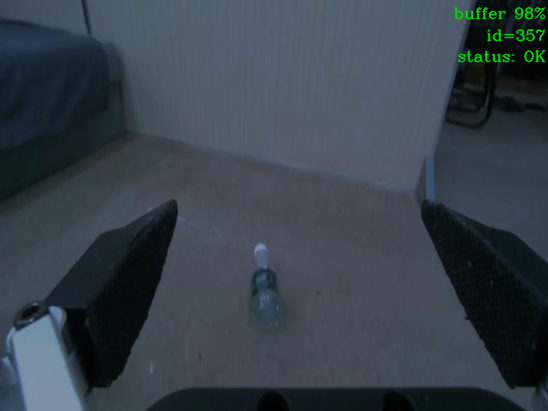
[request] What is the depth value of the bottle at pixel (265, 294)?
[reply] 523 millimetres or so.
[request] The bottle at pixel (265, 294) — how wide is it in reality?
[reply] Close to 53 millimetres.
